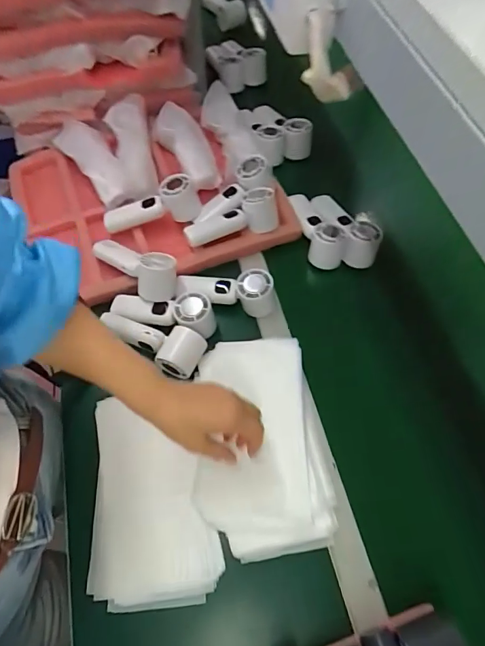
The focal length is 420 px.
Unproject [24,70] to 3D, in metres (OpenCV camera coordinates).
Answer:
(-0.358, -0.414, 0.687)

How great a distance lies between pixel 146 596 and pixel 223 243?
0.485m

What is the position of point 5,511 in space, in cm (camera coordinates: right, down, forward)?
(-19.8, 15.8, 34.9)

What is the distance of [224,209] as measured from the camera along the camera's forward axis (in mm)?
692

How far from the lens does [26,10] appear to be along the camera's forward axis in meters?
0.621

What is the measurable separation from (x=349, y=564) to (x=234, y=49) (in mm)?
1054

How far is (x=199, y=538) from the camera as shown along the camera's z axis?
0.498 metres

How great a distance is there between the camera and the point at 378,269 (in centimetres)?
68.2

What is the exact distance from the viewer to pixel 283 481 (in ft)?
1.711

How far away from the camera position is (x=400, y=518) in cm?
55.8

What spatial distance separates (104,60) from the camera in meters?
0.725

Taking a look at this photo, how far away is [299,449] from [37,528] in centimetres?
30.7

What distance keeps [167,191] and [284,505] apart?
482mm

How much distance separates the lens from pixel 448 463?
0.556 meters

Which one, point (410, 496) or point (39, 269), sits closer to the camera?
point (39, 269)

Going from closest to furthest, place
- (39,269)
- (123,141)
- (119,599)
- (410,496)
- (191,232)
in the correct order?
(39,269) → (119,599) → (410,496) → (191,232) → (123,141)

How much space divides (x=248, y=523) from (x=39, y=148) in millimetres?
739

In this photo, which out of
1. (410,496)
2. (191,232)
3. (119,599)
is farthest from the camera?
(191,232)

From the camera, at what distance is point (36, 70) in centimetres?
68.8

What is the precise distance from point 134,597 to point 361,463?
323 millimetres

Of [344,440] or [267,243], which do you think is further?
[267,243]

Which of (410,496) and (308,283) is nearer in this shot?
(410,496)

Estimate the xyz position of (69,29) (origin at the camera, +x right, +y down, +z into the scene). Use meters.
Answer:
(-0.264, -0.449, 0.641)
